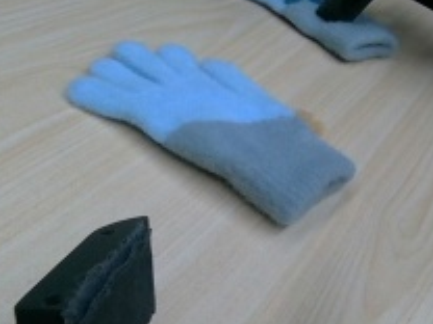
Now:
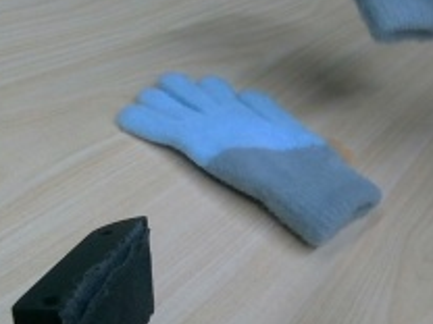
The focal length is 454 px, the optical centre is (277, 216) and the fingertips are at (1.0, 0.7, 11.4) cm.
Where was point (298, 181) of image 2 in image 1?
[265, 156]
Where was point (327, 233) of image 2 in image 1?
[297, 211]
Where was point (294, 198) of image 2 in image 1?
[260, 174]
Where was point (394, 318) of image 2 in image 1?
[369, 300]
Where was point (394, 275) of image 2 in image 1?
[369, 253]
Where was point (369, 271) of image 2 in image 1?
[343, 250]
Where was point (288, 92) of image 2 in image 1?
[256, 60]
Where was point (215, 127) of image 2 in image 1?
[175, 99]
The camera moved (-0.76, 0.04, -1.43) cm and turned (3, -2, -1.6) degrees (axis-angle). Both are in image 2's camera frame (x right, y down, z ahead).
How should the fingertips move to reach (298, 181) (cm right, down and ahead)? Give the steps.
In image 1: (265, 156)
Lens distortion: small
Without the rotation = (265, 156) rotated by (-3, 2, 1.6) degrees = (282, 180)
Parallax in x = 282 − 298 = -16 px
Pixels from centre = 282 − 277 = 5 px
Depth = (focal length × move right − pixels from centre × move ahead) / parallax = (454 × (-0.76) − 5 × (-1.43)) / (-16) = (-345.04 − (-7.15)) / (-16) = -337.89 / (-16) = 21.1 cm
Right of the camera = (x − centre x) × depth / focal length = (298 − 277) × 21.1 / 454 = 1.0 cm
Down from the camera = (y − centre y) × depth / focal length = (181 − 216) × 21.1 / 454 = -1.6 cm
Offset = (right, down, depth) − fingertips = (1.0, -1.6, 21.1) − (1.0, 0.7, 11.4) = (0.0, -2.3, 9.7) cm
Between the fingers? no
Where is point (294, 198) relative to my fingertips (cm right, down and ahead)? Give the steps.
In image 1: (260, 174)
Lens distortion: small
Without the rotation = (260, 174) rotated by (-3, 2, 1.6) degrees = (277, 198)
Parallax in x = 277 − 294 = -17 px
Pixels from centre = 277 − 277 = 0 px
Depth = (focal length × move right − pixels from centre × move ahead) / parallax = (454 × (-0.76) − 0 × (-1.43)) / (-17) = (-345.04 − 0) / (-17) = -345.04 / (-17) = 20.3 cm
Right of the camera = (x − centre x) × depth / focal length = (294 − 277) × 20.3 / 454 = 0.8 cm
Down from the camera = (y − centre y) × depth / focal length = (198 − 216) × 20.3 / 454 = -0.8 cm
Offset = (right, down, depth) − fingertips = (0.8, -0.8, 20.3) − (1.0, 0.7, 11.4) = (-0.2, -1.5, 8.9) cm
Between the fingers? no
